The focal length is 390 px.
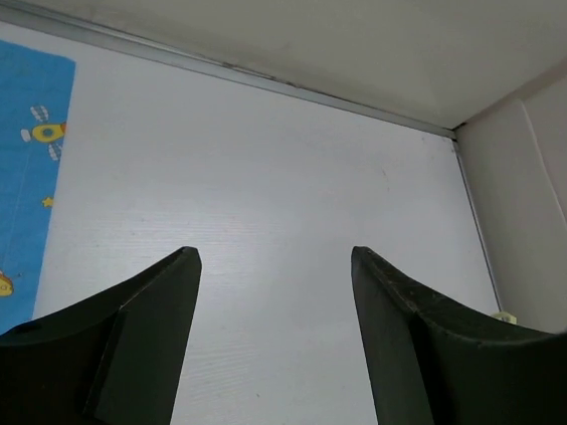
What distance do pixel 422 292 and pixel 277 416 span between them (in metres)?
0.441

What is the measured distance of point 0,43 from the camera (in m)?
0.434

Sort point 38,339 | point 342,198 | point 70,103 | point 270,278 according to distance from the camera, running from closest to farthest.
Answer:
1. point 38,339
2. point 70,103
3. point 270,278
4. point 342,198

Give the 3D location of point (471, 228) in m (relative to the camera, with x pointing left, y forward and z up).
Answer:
(-0.407, 0.841, -0.035)

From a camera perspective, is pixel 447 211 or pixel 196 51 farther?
pixel 447 211

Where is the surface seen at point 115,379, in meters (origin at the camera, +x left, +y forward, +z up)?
(0.035, 0.081, -0.034)

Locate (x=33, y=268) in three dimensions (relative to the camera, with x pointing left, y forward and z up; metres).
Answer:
(0.242, 0.381, -0.055)

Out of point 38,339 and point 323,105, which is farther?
point 323,105

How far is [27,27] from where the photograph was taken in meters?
0.457

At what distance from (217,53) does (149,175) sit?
0.232 m

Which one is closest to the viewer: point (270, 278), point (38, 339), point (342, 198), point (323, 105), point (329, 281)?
point (38, 339)

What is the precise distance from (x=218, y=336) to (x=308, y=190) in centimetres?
25.9

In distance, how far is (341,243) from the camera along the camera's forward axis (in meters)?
0.614

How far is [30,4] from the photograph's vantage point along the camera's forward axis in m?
0.465

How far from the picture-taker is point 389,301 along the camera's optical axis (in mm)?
96

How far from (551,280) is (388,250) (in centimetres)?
38.2

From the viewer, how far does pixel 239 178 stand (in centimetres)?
54.9

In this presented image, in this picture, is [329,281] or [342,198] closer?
[329,281]

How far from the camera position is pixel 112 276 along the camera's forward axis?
1.378ft

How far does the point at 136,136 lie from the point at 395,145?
502 millimetres

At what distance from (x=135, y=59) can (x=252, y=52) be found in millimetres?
174

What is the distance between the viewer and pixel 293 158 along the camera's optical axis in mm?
617

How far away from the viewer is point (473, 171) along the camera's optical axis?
3.043ft
